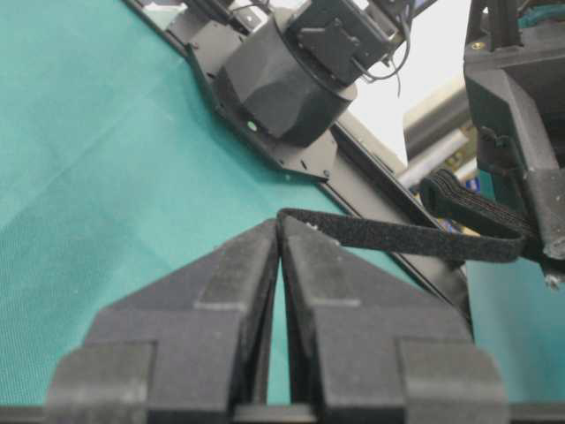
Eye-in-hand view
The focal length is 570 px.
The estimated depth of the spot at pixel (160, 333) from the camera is 3.2 inches.
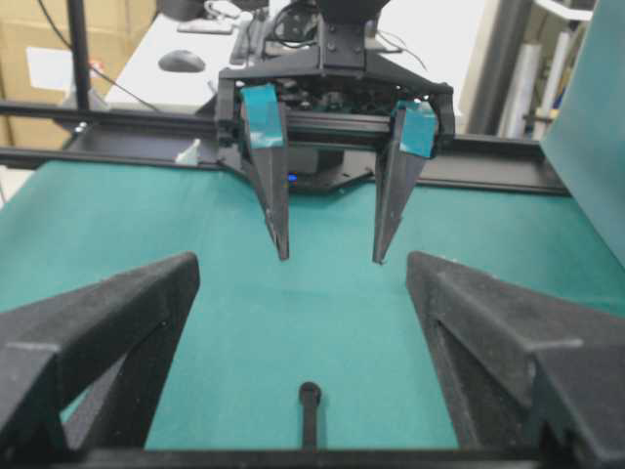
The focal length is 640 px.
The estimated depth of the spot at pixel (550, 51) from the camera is 110.7 inches.
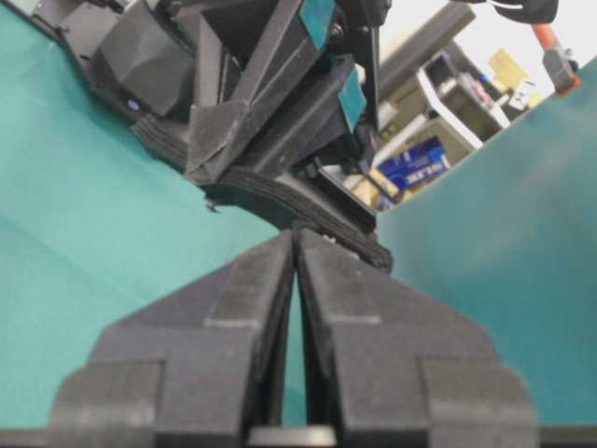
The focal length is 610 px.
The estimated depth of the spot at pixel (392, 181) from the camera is 112.0 inches.
